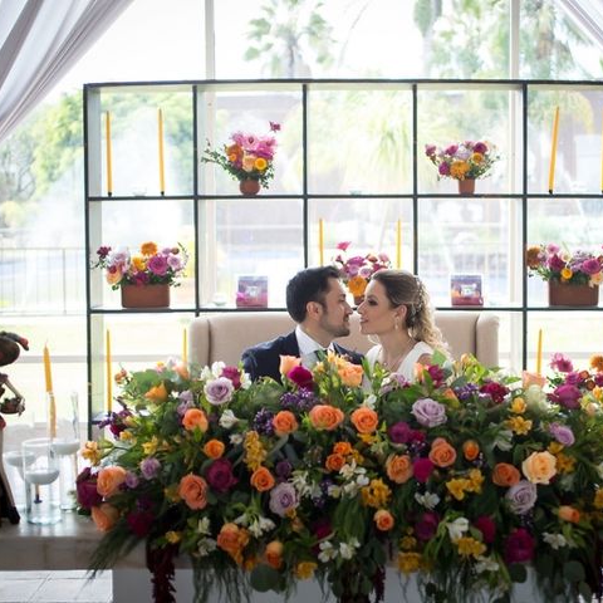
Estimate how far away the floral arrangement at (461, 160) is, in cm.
453.9
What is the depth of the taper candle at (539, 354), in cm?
424.0
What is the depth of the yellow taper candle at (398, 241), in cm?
455.1
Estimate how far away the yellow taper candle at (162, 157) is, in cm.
445.9
